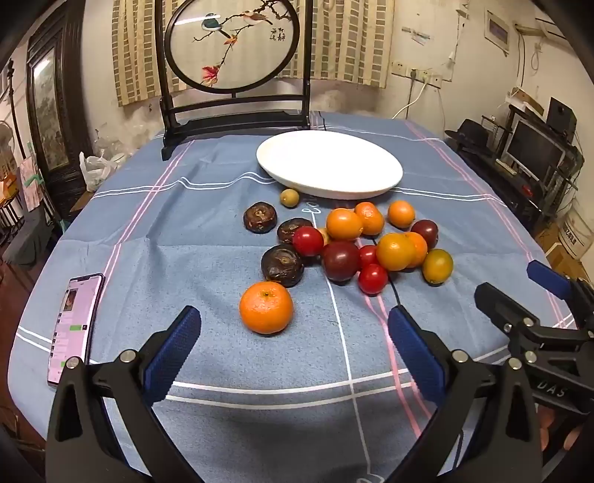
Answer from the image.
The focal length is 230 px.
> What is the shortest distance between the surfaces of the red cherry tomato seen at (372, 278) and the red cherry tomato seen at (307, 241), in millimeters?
44 mm
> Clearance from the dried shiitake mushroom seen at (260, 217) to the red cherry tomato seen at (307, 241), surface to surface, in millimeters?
53 mm
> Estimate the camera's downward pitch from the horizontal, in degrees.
46 degrees
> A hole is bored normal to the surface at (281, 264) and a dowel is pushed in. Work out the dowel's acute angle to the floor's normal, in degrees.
8 degrees
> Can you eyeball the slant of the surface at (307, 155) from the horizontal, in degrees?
5 degrees
